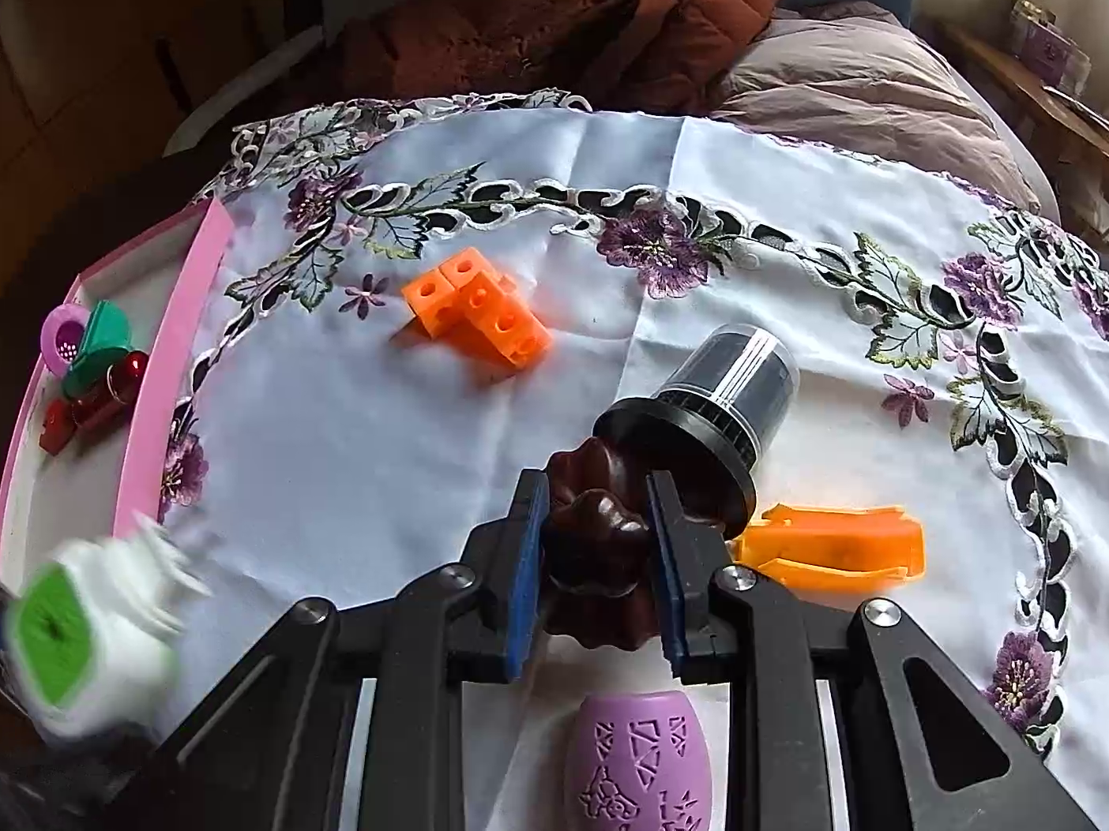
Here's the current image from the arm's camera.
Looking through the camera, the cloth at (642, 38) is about 44.8 cm away.
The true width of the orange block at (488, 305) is 2.0 cm.
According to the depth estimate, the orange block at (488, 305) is 19.8 cm from the camera.
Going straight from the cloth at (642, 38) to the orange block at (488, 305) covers 42.4 cm.
